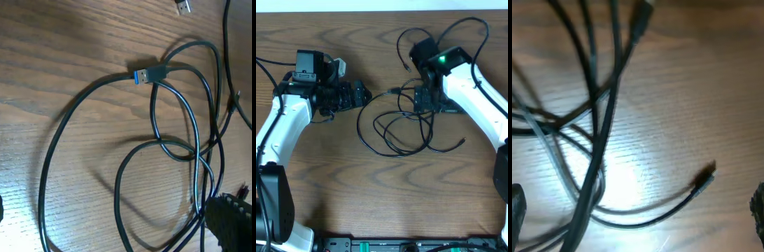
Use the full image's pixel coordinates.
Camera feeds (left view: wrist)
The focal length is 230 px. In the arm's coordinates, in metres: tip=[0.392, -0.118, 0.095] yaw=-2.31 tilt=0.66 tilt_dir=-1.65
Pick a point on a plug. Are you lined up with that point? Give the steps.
Plug: pixel (143, 74)
Spot straight below the gripper: (37, 159)
Error right in the image ≈ 0.100 m
Error up in the image ≈ 0.075 m
Image right, in the arm's axes = (cos(yaw), sin(yaw)) = (cos(-2.31), sin(-2.31)) = (-0.674, -0.739)
Image up, in the arm's axes = (-sin(yaw), cos(yaw)) = (0.739, -0.674)
Move = error right * image right + error up * image up = 0.100 * (-0.674, -0.739) + 0.075 * (0.739, -0.674) = (-0.012, -0.124) m
New position = tip + move = (0.392, -0.118) + (-0.012, -0.124) = (0.380, -0.242) m
Length of the move = sqrt((-0.012)^2 + (-0.124)^2) = 0.125 m
Lined up (within 0.02 m)? 0.125 >= 0.02, so no
